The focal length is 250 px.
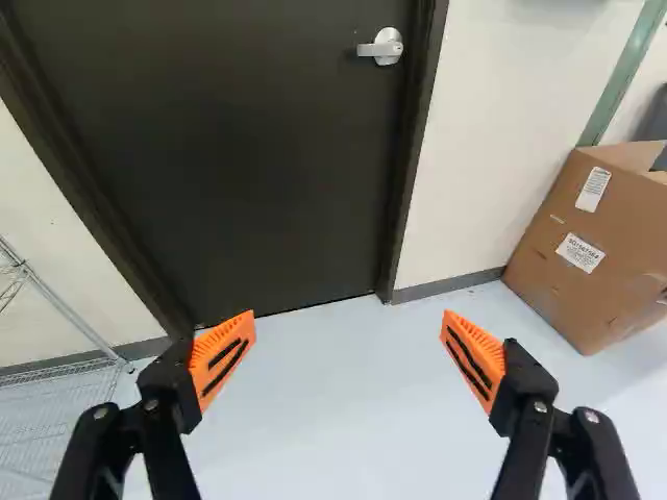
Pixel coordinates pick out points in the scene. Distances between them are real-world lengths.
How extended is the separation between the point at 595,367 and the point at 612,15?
1.212 metres

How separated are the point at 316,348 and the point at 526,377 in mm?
969

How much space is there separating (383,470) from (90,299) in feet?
3.606

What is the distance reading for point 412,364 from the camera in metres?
0.965

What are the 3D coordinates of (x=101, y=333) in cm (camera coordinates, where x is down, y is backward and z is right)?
(27.6, -91.2, -89.2)

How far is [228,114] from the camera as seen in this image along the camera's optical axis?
671 millimetres

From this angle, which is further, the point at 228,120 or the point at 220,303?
the point at 220,303

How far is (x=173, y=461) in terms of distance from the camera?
0.084 metres

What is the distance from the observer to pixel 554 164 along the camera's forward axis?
955mm

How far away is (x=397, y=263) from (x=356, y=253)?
17.4cm

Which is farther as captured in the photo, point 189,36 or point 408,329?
point 408,329

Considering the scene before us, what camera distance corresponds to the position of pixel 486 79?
28.94 inches

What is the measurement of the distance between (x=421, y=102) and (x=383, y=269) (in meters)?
0.636

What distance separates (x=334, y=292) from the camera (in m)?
1.182

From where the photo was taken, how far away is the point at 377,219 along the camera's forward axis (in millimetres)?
999

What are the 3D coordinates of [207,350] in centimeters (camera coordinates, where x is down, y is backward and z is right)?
(4.9, -13.4, -7.2)

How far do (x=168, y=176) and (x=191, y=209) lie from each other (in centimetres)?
11.7

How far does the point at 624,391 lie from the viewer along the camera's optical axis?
0.905m

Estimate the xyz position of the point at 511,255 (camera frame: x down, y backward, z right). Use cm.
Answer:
(-1.9, -124.1, 84.4)

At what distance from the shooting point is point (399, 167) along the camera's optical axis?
2.830ft

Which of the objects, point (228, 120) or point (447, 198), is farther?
point (447, 198)
